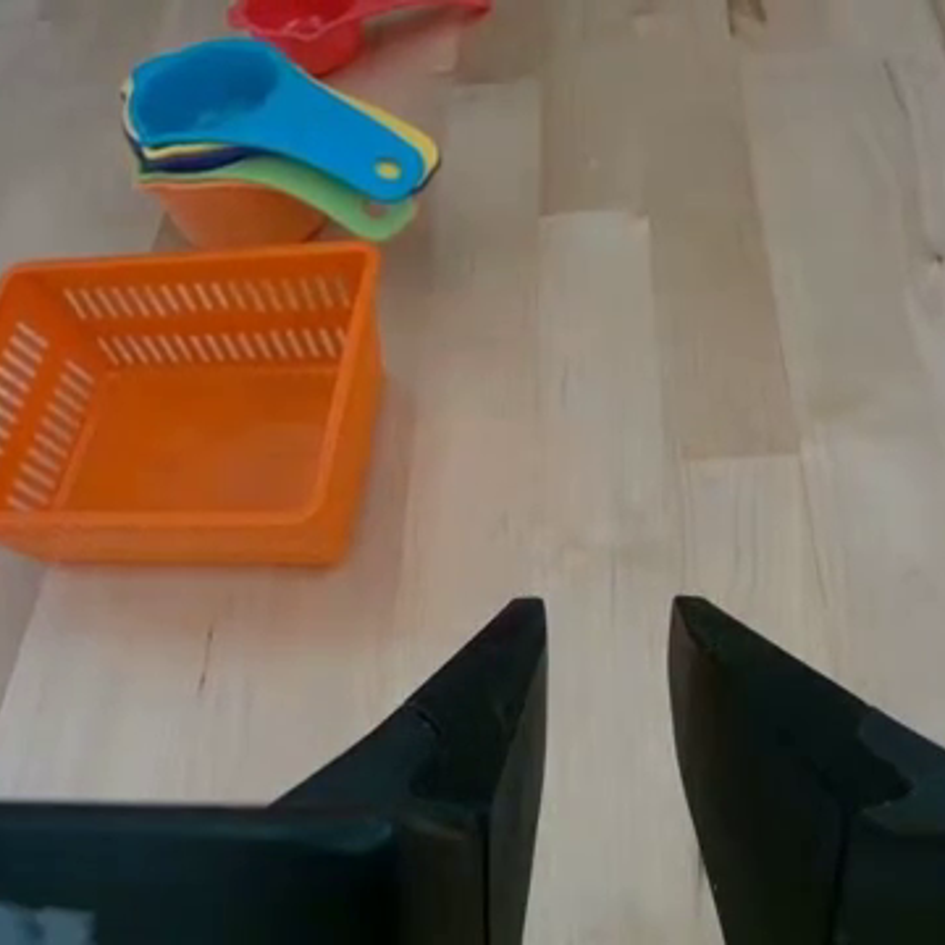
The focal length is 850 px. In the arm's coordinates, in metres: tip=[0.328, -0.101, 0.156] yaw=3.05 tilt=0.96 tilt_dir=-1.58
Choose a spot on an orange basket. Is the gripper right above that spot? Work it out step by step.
Orange basket: at (145, 434)
Going straight down, the gripper lands at: (626, 871)
Offset right in the image: about -0.184 m
Offset up in the image: about 0.167 m
Image right, in the arm's axes = (cos(yaw), sin(yaw)) = (cos(3.05), sin(3.05)) = (-0.996, 0.091)
Image up, in the arm's axes = (-sin(yaw), cos(yaw)) = (-0.091, -0.996)
Move = offset right * image right + offset up * image up = -0.184 * (-0.996, 0.091) + 0.167 * (-0.091, -0.996) = (0.168, -0.183) m
Goal = tip + move = (0.328, -0.101) + (0.168, -0.183) = (0.496, -0.284) m
Distance to move = sqrt(0.168^2 + (-0.183)^2) = 0.248 m
Lined up (within 0.02 m)? 0.248 >= 0.02, so no
